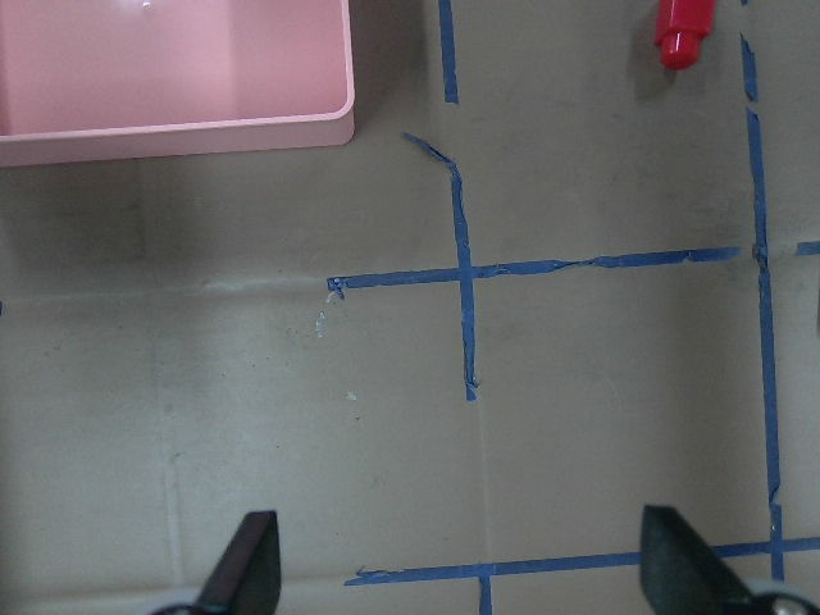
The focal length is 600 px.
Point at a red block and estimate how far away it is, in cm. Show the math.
Position in the image: (678, 35)
Edges: (655, 35), (707, 35)
Apparent span = 707 - 655 = 52 px
Real span ≈ 3.7 cm
Distance from the camera = focal length * real span / apparent span = 600 * 3.7 / 52 = 42.7 cm
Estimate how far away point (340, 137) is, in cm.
44.2
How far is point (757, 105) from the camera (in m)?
0.471
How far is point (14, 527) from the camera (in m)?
0.478
